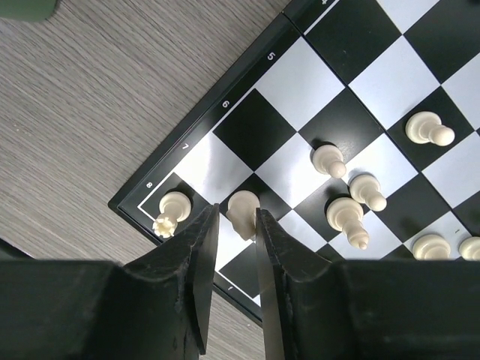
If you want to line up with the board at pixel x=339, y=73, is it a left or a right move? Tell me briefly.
It's right for the board.

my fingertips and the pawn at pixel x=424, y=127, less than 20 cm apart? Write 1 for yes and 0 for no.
1

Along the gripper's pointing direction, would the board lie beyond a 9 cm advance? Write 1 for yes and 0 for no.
0

